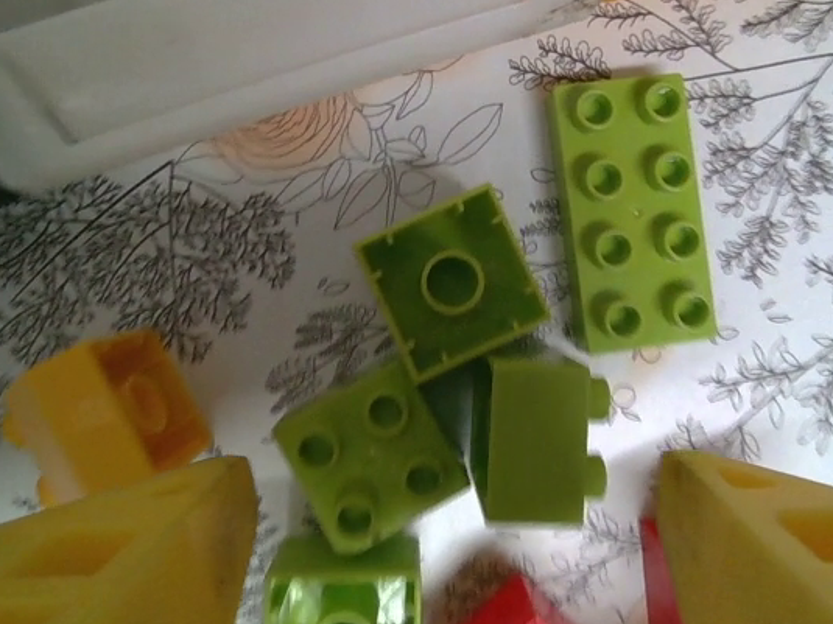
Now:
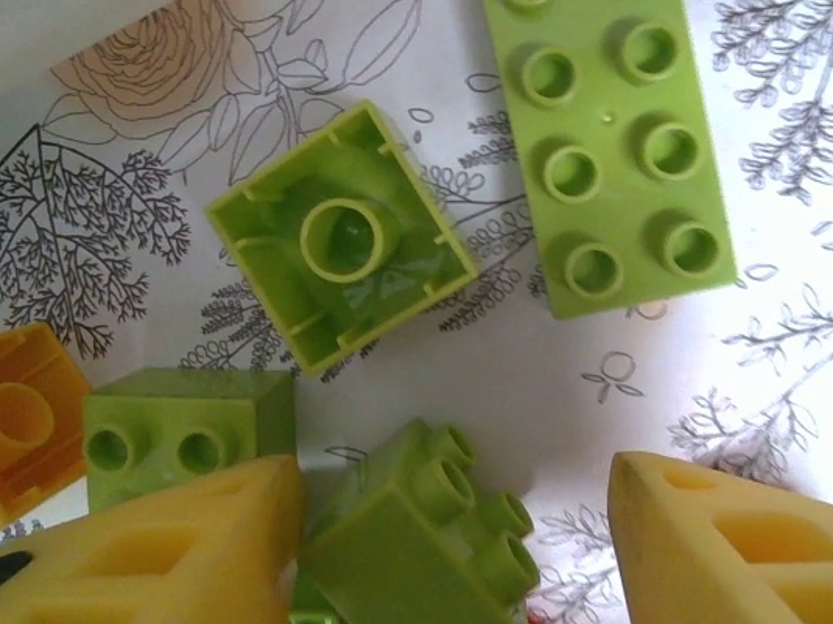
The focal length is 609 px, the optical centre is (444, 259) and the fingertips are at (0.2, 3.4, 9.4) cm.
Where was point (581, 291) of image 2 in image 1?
[614, 334]
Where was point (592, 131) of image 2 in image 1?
[626, 220]
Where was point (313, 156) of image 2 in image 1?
[442, 217]
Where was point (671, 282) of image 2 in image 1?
[675, 333]
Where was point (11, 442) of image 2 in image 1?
[145, 424]
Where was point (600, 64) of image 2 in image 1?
[635, 174]
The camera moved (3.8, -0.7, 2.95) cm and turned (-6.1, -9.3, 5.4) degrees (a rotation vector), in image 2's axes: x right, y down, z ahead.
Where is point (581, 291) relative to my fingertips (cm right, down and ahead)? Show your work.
Same point in image 1: (614, 334)
Lens distortion: small
Corrected for the turn = (614, 334) rotated by (6.1, 9.3, -5.4) degrees = (729, 249)
Parallax in x = 729 − 581 = 148 px
Pixels from centre = 729 − 444 = 285 px
Depth = (focal length × move right − pixels from centre × move ahead) ÷ parallax = (609 × 3.8 − 285 × 2.95) ÷ 148 = (2314.2 − 840.75) ÷ 148 = 1473.45 ÷ 148 = 10.0 cm
Right of the camera = (x − centre x) × depth ÷ focal length = (581 − 444) × 10.0 ÷ 609 = 2.2 cm
Down from the camera = (y − centre y) × depth ÷ focal length = (291 − 259) × 10.0 ÷ 609 = 0.5 cm
From the fingertips = (right, down, depth) − fingertips = (2.2, 0.5, 10.0) − (0.2, 3.4, 9.4) = (2.0, -2.9, 0.6) cm
Between the fingers? no
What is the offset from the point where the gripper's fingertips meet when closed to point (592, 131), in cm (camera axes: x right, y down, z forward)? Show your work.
Same point in image 1: (626, 220)
Lens distortion: small
Corrected for the turn = (626, 220) rotated by (6.1, 9.3, -5.4) degrees = (736, 126)
Parallax in x = 736 − 592 = 144 px
Pixels from centre = 736 − 444 = 292 px
Depth = (focal length × move right − pixels from centre × move ahead) ÷ parallax = (609 × 3.8 − 292 × 2.95) ÷ 144 = (2314.2 − 861.4) ÷ 144 = 1452.8 ÷ 144 = 10.1 cm
Right of the camera = (x − centre x) × depth ÷ focal length = (592 − 444) × 10.1 ÷ 609 = 2.5 cm
Down from the camera = (y − centre y) × depth ÷ focal length = (131 − 259) × 10.1 ÷ 609 = -2.1 cm
From the fingertips = (right, down, depth) − fingertips = (2.5, -2.1, 10.1) − (0.2, 3.4, 9.4) = (2.3, -5.5, 0.7) cm
Between the fingers? no
